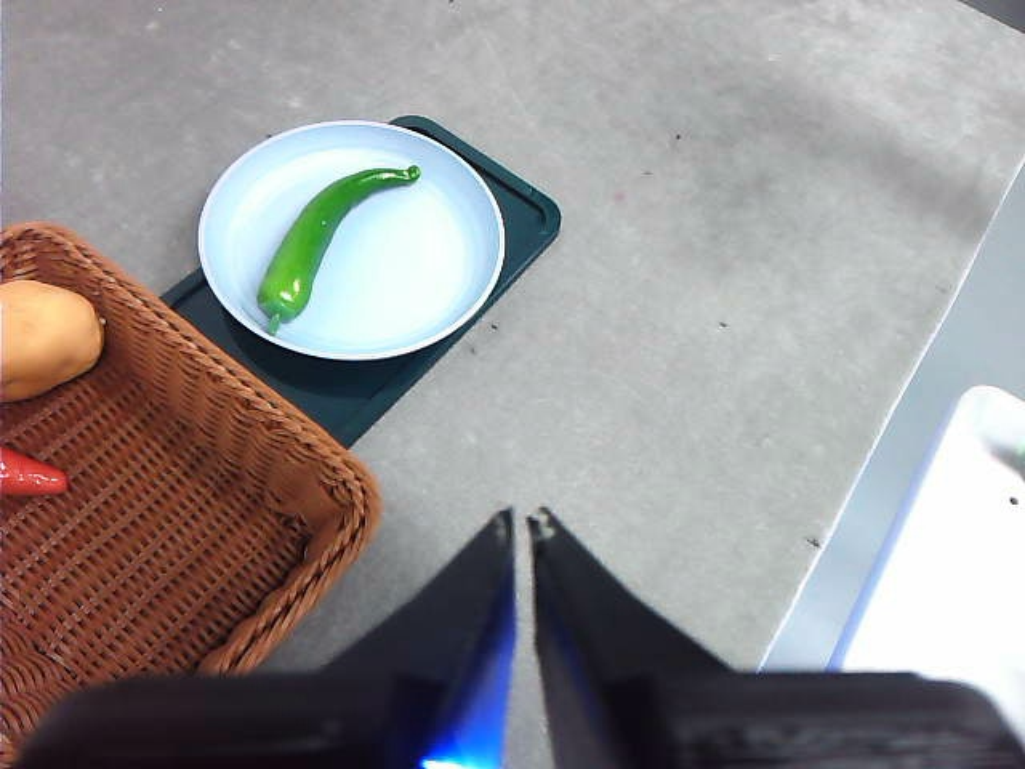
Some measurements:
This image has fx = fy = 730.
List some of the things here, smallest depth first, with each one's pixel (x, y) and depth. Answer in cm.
red chili pepper: [20, 475], 38.5 cm
brown potato: [50, 335], 39.7 cm
brown wicker basket: [202, 515], 40.8 cm
white plate: [942, 598], 44.2 cm
dark green tray: [346, 398], 46.0 cm
green chili pepper: [284, 292], 46.5 cm
white plate: [407, 268], 51.4 cm

